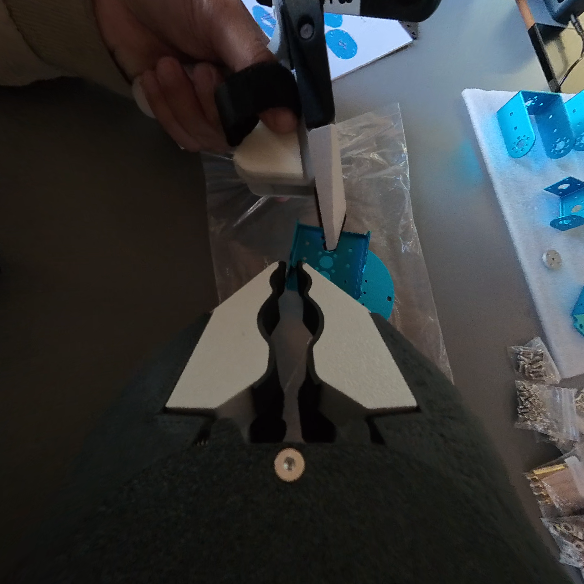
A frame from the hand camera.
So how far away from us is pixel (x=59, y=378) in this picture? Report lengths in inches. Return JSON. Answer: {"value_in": 6.1}
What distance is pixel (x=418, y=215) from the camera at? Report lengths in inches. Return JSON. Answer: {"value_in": 9.2}
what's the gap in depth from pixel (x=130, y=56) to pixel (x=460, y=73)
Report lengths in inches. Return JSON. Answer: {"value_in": 5.4}
